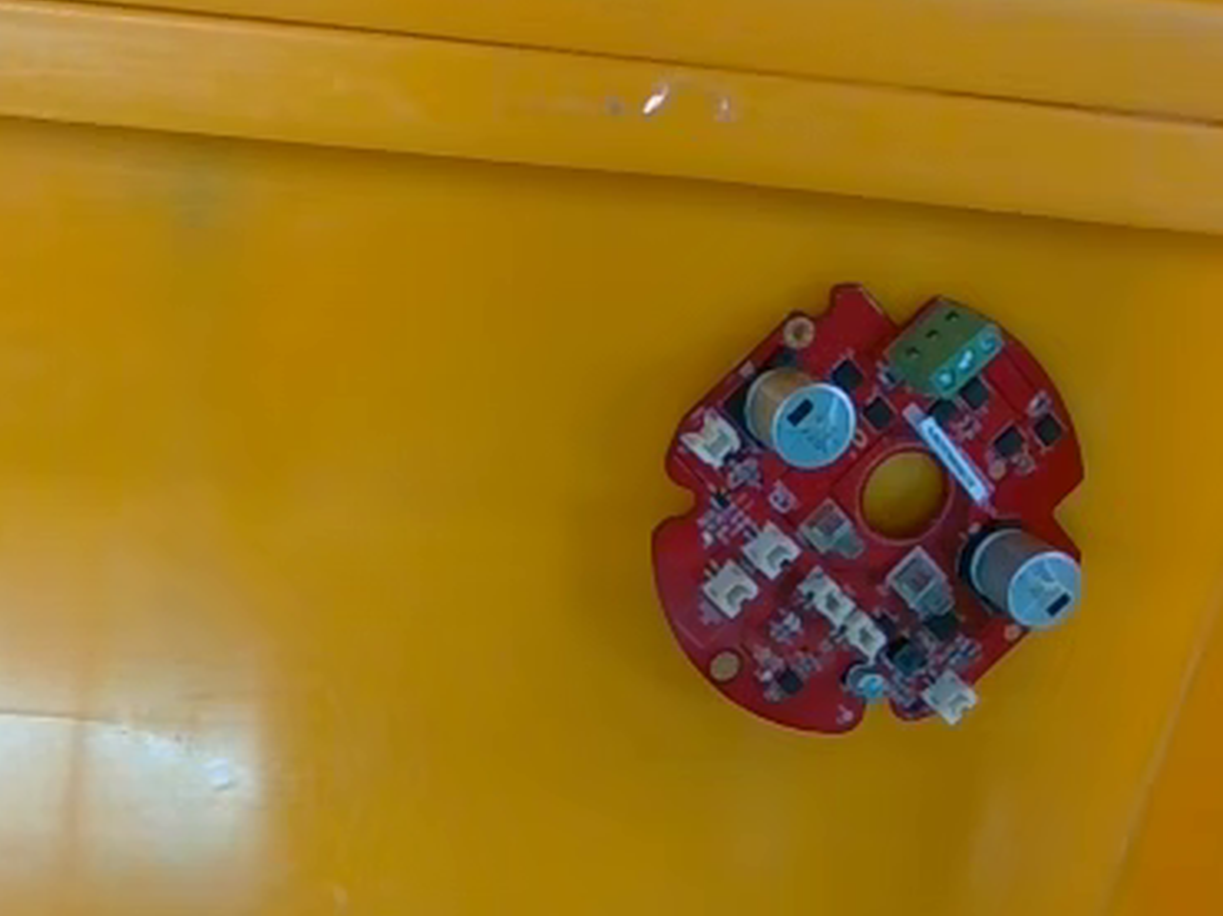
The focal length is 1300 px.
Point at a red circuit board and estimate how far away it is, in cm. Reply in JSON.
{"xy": [1019, 434], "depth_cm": 26.0}
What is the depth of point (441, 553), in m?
0.268
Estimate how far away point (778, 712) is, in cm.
26.7
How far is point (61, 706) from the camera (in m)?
0.277
